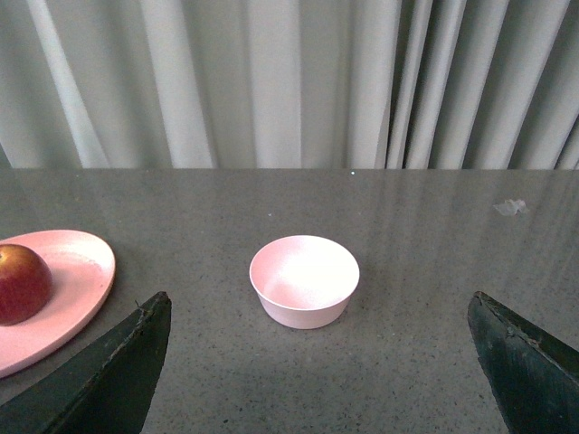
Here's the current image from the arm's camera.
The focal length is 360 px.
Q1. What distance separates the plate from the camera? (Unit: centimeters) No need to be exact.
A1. Around 44 cm.

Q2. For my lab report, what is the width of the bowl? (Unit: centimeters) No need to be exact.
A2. Around 12 cm.

